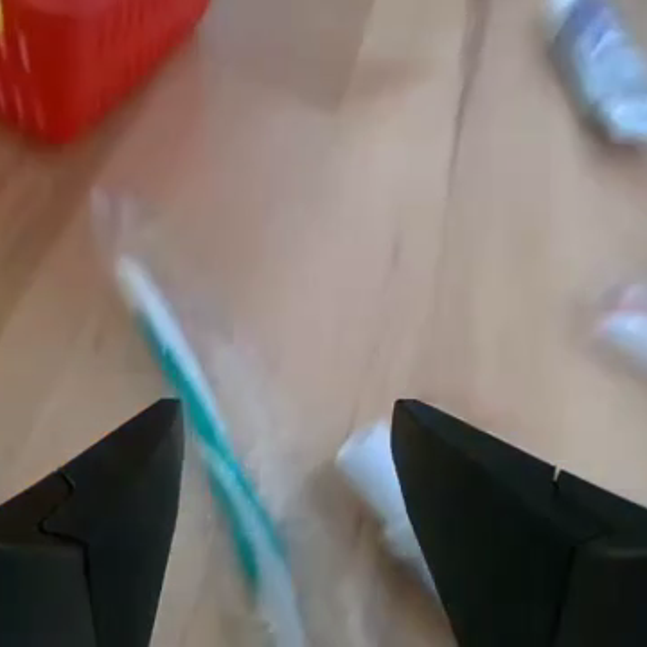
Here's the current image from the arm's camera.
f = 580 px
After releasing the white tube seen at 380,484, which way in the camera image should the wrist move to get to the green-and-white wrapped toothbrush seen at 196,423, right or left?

left

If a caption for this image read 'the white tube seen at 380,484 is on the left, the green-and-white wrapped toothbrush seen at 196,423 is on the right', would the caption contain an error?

yes

